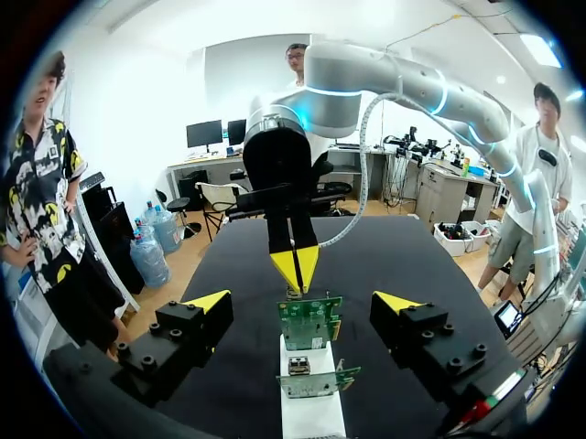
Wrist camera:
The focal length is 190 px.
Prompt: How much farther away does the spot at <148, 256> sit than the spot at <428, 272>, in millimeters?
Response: Roughly 734 millimeters.

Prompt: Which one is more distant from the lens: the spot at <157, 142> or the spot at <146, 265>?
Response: The spot at <157, 142>.

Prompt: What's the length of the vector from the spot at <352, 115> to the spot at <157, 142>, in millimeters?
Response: Roughly 2552 millimeters.

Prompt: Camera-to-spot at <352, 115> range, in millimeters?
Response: Roughly 245 millimeters.

